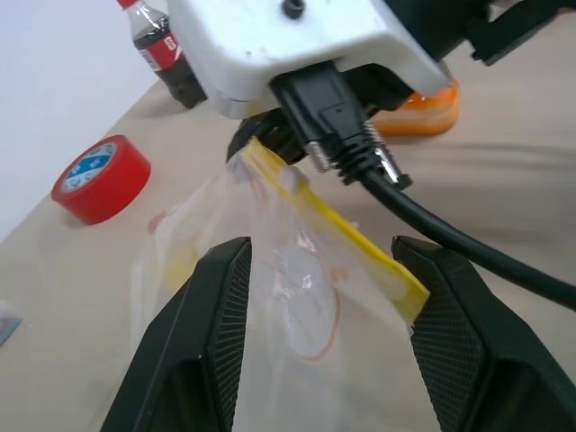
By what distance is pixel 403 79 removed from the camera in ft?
0.358

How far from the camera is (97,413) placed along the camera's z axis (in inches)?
9.49

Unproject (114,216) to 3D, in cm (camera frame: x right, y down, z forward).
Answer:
(-20.7, -0.1, 41.9)

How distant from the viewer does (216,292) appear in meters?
0.070

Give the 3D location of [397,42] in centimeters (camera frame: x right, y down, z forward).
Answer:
(2.9, -4.7, 9.4)

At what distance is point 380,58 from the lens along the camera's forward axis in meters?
0.098

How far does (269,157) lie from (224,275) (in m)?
0.058

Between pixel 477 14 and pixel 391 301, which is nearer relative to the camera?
pixel 391 301

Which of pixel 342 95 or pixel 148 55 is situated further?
pixel 148 55

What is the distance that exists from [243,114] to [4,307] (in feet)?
1.419

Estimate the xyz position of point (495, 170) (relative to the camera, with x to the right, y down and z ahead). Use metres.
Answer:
(0.129, -0.029, 0.218)

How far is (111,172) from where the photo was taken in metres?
0.404

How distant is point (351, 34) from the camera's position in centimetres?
8.6

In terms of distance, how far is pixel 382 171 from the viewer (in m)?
0.084

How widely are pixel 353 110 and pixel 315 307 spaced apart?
0.494 ft

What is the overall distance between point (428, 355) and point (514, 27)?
0.097m

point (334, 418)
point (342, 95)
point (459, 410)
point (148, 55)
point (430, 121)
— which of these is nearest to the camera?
point (459, 410)

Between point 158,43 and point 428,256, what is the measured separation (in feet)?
1.549

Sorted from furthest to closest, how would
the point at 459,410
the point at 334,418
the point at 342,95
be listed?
the point at 334,418, the point at 342,95, the point at 459,410

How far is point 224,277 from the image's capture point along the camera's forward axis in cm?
7.4

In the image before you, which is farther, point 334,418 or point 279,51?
point 334,418

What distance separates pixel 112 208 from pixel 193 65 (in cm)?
36.7

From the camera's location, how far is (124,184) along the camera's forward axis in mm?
416
